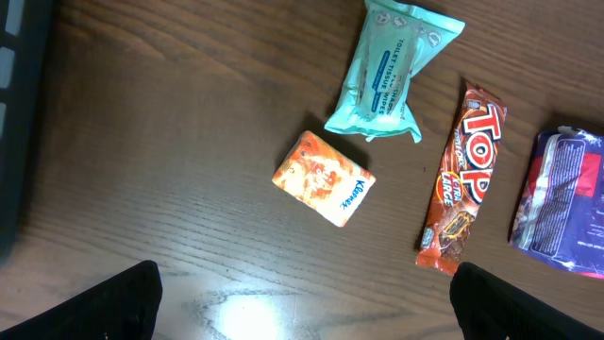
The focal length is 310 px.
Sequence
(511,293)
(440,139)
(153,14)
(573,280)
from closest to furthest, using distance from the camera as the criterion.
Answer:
(511,293) → (153,14) → (440,139) → (573,280)

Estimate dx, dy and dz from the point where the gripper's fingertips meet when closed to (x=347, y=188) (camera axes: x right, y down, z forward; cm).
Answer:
(3.7, -1.9, 16.3)

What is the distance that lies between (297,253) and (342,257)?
1.72 inches

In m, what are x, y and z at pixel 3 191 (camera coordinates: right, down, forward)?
(-0.226, 0.015, 0.227)

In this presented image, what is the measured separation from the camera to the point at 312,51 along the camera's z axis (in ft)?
0.907

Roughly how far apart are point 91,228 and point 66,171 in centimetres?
5.3

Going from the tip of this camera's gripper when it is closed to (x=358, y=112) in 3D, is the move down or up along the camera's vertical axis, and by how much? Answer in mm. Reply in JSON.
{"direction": "up", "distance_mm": 82}

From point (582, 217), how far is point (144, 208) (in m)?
0.396

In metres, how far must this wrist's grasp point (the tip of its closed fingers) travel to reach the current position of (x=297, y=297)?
0.220

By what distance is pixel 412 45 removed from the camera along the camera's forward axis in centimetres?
24.2

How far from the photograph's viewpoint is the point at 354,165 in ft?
0.849

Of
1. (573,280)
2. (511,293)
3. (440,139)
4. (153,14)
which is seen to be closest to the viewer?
(511,293)

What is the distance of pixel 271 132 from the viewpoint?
0.279 meters

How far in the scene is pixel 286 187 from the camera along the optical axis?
259 mm

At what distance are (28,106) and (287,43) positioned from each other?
0.213 meters

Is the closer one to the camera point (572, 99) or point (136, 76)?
point (136, 76)

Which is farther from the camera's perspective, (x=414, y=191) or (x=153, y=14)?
(x=414, y=191)

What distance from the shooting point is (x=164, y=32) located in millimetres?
260

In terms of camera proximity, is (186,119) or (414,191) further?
(414,191)

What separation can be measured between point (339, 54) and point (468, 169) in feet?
0.527

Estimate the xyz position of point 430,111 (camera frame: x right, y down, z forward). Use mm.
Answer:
(121, -57, 294)

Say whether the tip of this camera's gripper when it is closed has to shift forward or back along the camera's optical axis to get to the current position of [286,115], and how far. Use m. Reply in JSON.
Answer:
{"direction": "forward", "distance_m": 0.184}

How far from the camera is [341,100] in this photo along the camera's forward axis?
259mm

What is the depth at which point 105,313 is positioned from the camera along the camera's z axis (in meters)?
0.074

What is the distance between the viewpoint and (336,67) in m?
0.280

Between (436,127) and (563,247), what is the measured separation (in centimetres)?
15.7

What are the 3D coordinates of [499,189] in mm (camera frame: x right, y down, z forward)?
(199, 19, 311)
